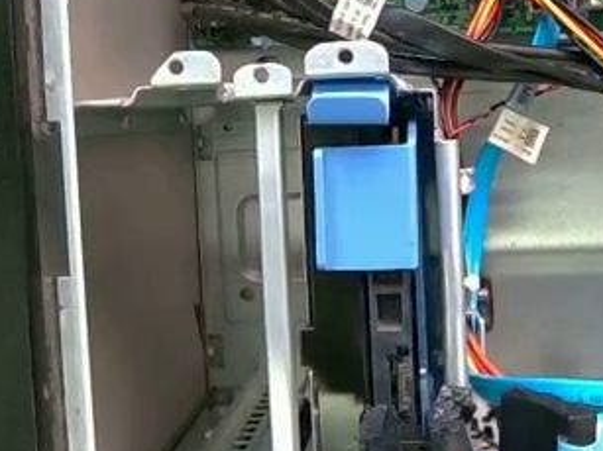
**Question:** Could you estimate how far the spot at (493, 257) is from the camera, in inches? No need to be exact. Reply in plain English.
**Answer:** The camera is separated from the spot at (493, 257) by 13 inches.

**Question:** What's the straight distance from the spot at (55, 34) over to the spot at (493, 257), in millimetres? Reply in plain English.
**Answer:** The distance of the spot at (55, 34) from the spot at (493, 257) is about 213 millimetres.

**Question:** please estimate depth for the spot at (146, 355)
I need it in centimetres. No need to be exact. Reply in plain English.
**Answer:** From the lens, the spot at (146, 355) is about 26 centimetres away.

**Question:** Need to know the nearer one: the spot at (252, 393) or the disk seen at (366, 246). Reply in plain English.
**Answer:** For the spot at (252, 393) versus the disk seen at (366, 246), closer to the camera is the disk seen at (366, 246).

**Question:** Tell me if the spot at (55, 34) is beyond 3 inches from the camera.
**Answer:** Yes

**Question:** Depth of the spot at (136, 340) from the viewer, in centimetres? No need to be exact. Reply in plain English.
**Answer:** The estimated depth of the spot at (136, 340) from the camera is 25 centimetres.

